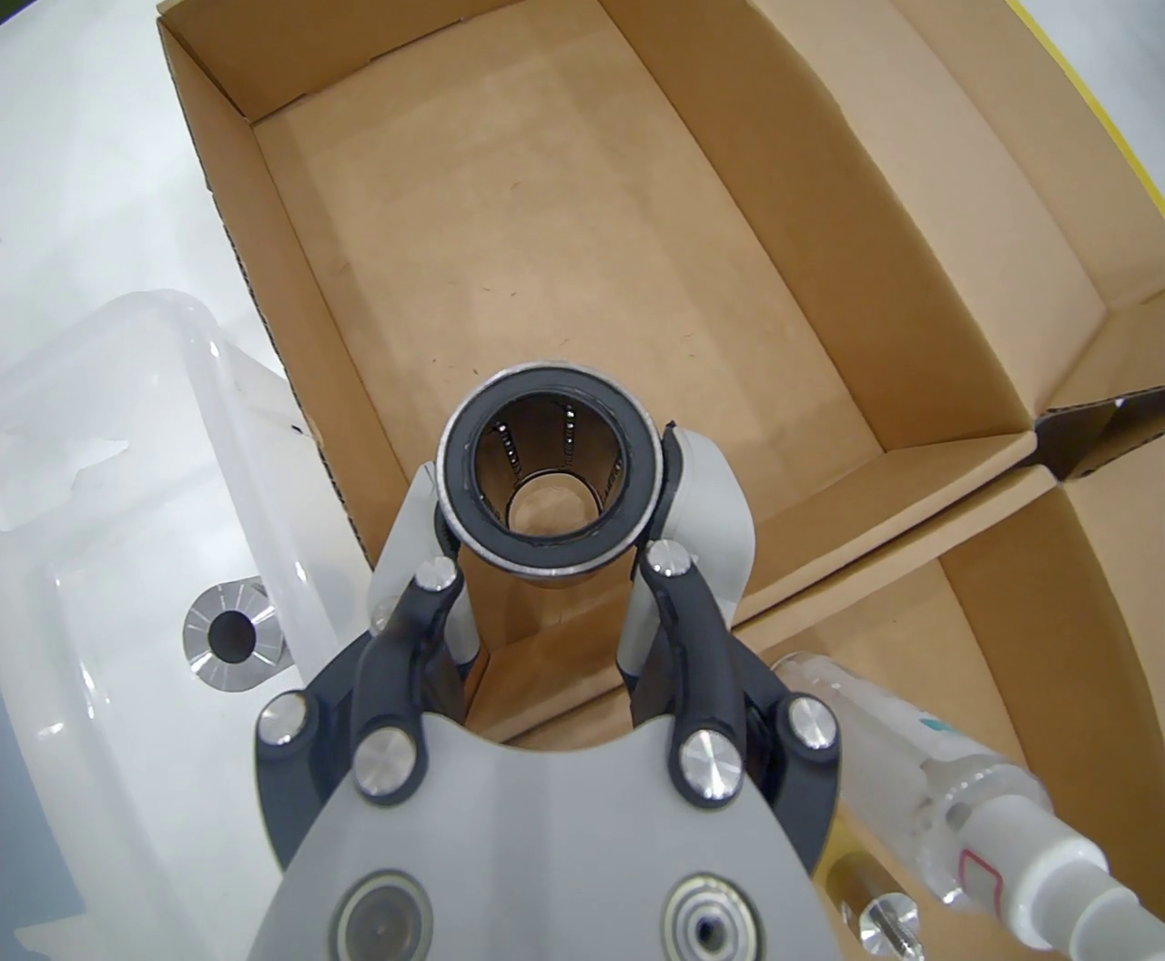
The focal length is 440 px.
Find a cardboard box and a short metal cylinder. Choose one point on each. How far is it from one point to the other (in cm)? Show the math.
Cardboard box: at (766, 215), depth ~ 19.2 cm
Short metal cylinder: at (540, 505), depth ~ 19.2 cm
Gap across the image ~ 16.8 cm
Depth gap = 19.2 - 19.2 = 0.0 cm
Straight-line distance = sqrt(gap across the image**2 + depth gap**2) = sqrt(16.8**2 + 0.0**2) = 16.8 cm
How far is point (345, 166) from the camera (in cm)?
21.5
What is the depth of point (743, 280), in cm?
20.2
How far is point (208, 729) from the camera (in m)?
0.191
